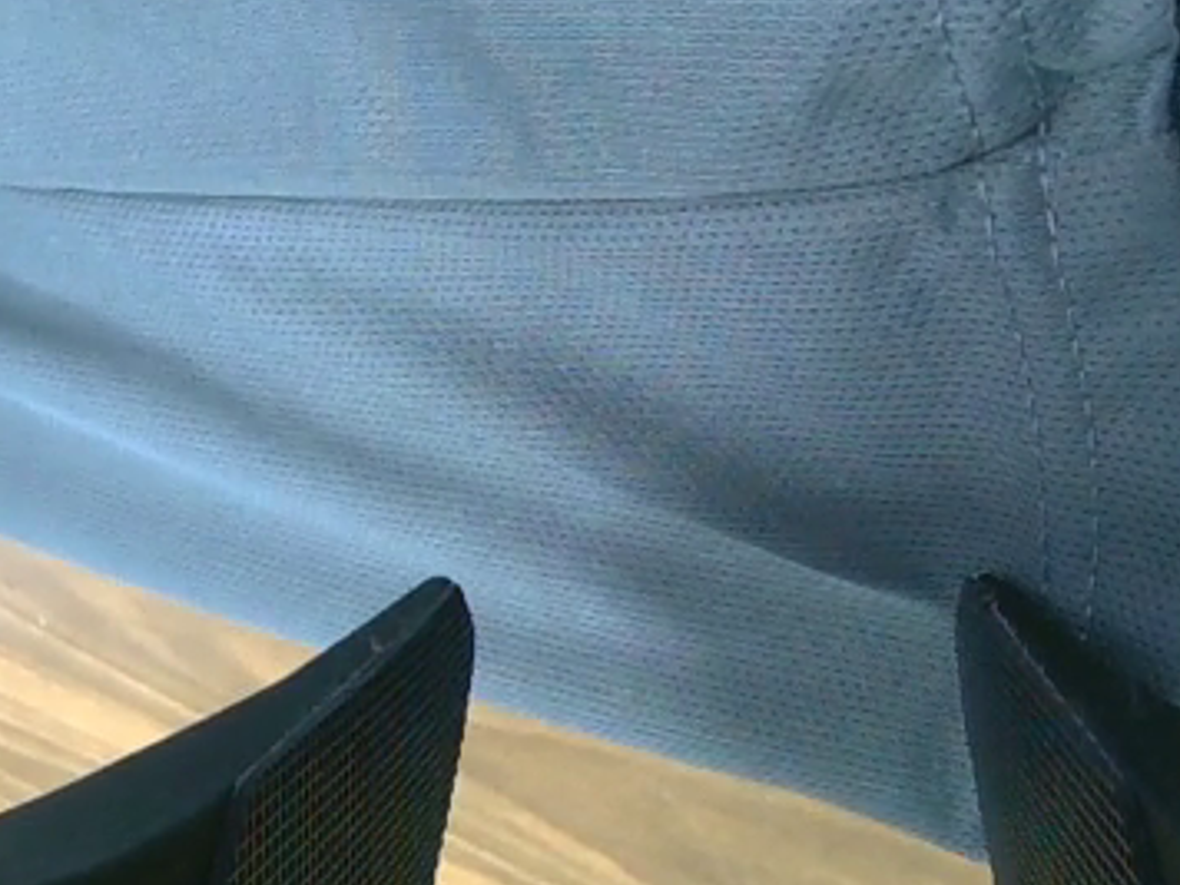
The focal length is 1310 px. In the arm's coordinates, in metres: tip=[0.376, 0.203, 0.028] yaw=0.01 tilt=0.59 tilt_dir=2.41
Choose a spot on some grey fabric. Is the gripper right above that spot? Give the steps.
Grey fabric: pixel (661, 137)
Where the gripper would land: (761, 547)
Offset right in the image ≈ -0.009 m
Offset up in the image ≈ 0.050 m
Image right, in the arm's axes = (cos(yaw), sin(yaw)) = (cos(0.01), sin(0.01)) = (1.000, 0.010)
Image up, in the arm's axes = (-sin(yaw), cos(yaw)) = (-0.010, 1.000)
Move = offset right × image right + offset up × image up = -0.009 × (1.000, 0.010) + 0.050 × (-0.010, 1.000) = (-0.009, 0.050) m
Target = tip + move = (0.376, 0.203) + (-0.009, 0.050) = (0.367, 0.253) m
Distance to move = √((-0.009)² + 0.050²) = 0.051 m
Lined up (within 0.02 m)? 0.051 ≥ 0.02, so no
